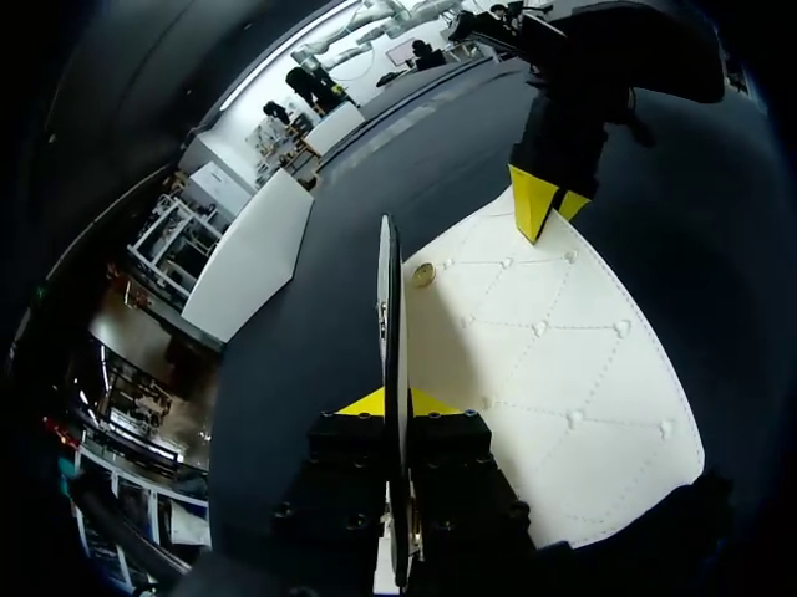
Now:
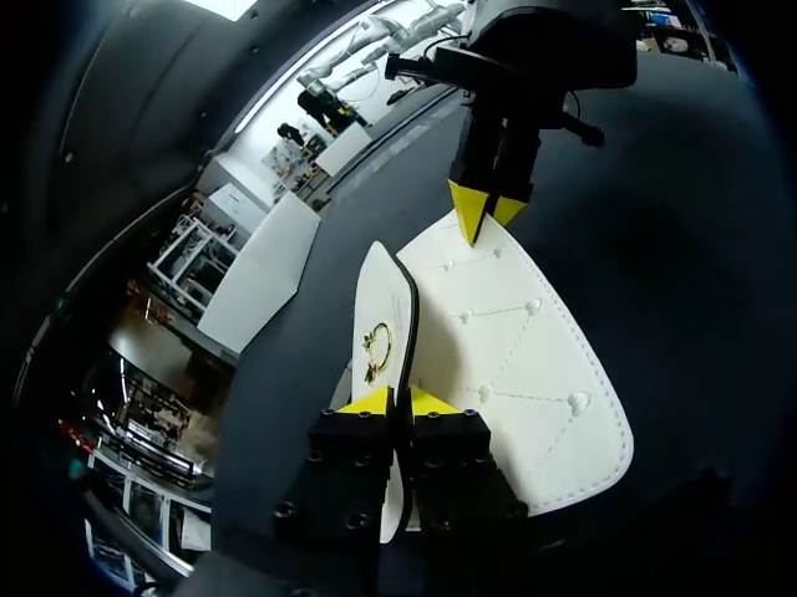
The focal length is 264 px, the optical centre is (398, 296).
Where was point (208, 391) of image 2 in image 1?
[188, 375]
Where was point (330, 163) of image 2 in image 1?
[320, 142]
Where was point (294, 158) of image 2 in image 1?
[278, 137]
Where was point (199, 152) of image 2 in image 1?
[183, 130]
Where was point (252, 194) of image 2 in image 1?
[234, 173]
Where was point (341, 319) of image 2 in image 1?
[353, 310]
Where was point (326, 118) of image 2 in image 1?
[314, 97]
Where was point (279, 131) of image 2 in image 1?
[265, 109]
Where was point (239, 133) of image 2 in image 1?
[224, 111]
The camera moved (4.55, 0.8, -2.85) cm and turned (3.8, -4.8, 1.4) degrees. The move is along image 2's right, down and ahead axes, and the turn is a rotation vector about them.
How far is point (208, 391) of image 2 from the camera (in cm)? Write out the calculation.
Match in image 1: (188, 375)
Lens distortion: too large to triangulate
Depth ~ 327.7 cm
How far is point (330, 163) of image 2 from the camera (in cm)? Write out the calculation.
Match in image 1: (320, 142)
Lens distortion: too large to triangulate
Depth ~ 135.9 cm
